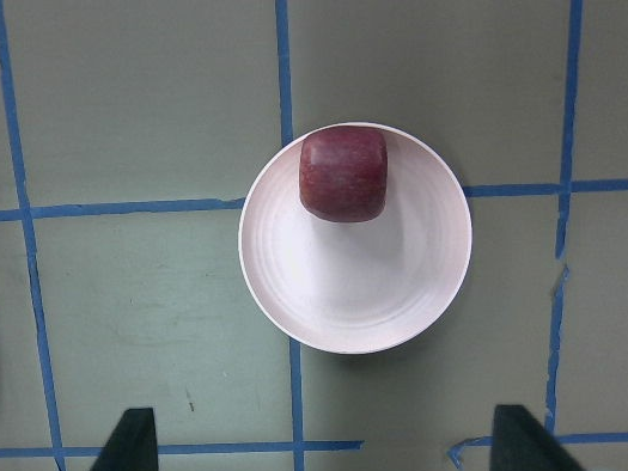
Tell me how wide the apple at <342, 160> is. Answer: 6.4 cm.
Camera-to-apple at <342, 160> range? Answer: 40.8 cm.
